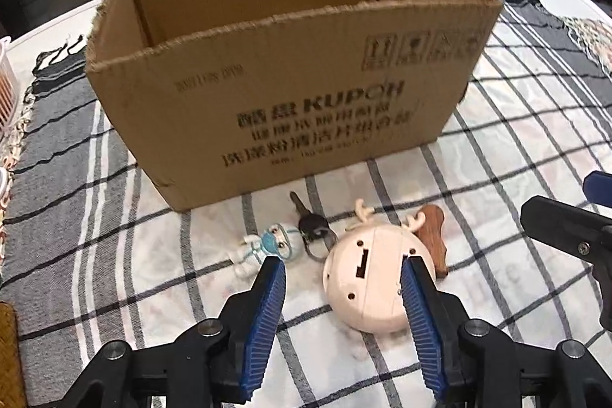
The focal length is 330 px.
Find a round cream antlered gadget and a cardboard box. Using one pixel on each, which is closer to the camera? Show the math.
Round cream antlered gadget: at (363, 266), depth ≈ 19.4 cm
Cardboard box: at (248, 60), depth ≈ 14.2 cm
Comparison: 14.2 < 19.4
Closer: cardboard box
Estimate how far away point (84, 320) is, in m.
0.180
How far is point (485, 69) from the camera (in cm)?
35.7
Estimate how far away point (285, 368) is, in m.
0.188
